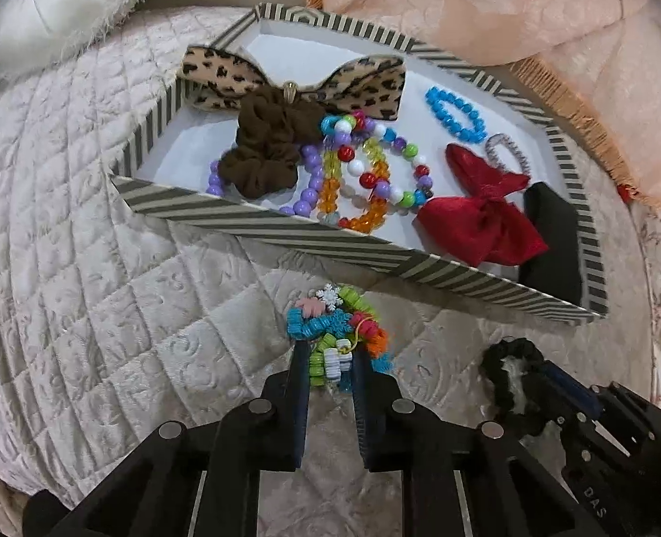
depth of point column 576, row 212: 0.182 m
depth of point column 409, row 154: 0.182 m
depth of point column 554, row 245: 0.156 m
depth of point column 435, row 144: 0.201 m
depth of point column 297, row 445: 0.067 m
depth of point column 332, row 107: 0.171 m
